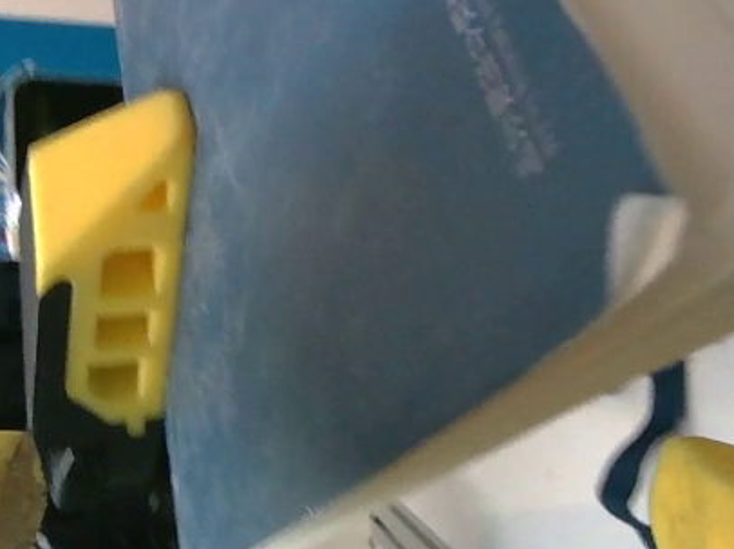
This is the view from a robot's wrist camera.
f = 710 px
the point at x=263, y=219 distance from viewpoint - 3.8 inches
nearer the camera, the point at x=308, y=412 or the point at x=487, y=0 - The point at x=487, y=0
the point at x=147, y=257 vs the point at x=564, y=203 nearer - The point at x=564, y=203
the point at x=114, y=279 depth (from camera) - 5.0 inches
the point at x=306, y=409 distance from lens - 3.4 inches
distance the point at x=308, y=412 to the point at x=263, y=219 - 1.0 inches
